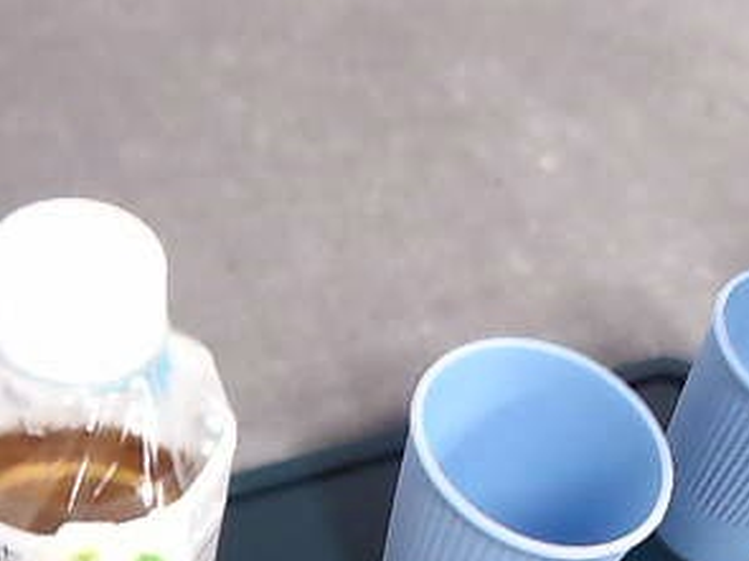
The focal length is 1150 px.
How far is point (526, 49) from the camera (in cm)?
70.2
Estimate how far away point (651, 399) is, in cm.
53.6
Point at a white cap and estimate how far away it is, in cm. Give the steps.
Pixel: (74, 275)
Endpoints: (73, 199), (73, 382)
Apparent size = 382 − 199 = 183 px
Actual size ≈ 3.5 cm
Distance from the camera = focal length × actual size ÷ apparent size = 1150 × 3.5 ÷ 183 = 22.0 cm
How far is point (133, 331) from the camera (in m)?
0.217
